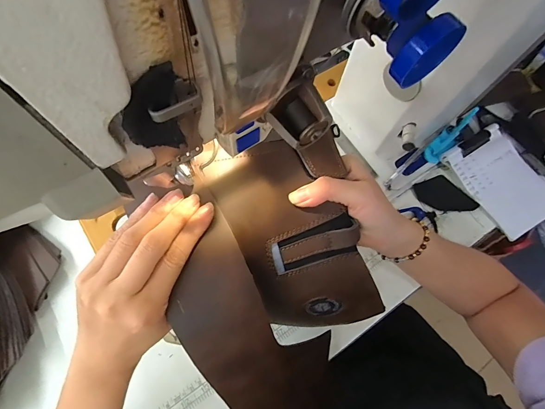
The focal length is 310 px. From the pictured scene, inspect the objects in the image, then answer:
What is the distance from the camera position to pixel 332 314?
0.975ft

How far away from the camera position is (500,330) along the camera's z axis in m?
0.316

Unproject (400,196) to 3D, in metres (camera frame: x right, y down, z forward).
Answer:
(0.185, -0.012, 0.447)

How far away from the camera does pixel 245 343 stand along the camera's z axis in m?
0.244

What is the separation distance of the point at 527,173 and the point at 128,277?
527 mm

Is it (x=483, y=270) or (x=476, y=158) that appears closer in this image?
(x=483, y=270)

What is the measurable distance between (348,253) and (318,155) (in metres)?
0.086

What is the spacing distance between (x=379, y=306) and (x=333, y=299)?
0.171 ft

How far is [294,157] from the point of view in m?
0.256

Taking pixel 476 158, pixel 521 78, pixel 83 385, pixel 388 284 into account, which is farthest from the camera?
pixel 521 78

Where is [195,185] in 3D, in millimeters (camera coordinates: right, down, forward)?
(-59, -15, 240)

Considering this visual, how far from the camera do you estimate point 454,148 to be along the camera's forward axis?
1.479ft

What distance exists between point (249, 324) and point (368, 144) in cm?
32.8

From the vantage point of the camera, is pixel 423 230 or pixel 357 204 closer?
pixel 357 204

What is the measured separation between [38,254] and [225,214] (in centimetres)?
31.1

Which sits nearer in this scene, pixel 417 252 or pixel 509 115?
pixel 417 252

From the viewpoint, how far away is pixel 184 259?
21.5 centimetres

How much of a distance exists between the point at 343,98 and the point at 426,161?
155mm

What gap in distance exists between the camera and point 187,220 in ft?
0.728

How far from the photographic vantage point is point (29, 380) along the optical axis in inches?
13.46

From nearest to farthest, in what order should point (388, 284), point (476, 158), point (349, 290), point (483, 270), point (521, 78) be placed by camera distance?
point (349, 290) → point (483, 270) → point (388, 284) → point (476, 158) → point (521, 78)

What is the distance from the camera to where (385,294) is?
0.394 m

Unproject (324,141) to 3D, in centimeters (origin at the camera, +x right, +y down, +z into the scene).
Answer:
(4.3, -5.3, 25.8)
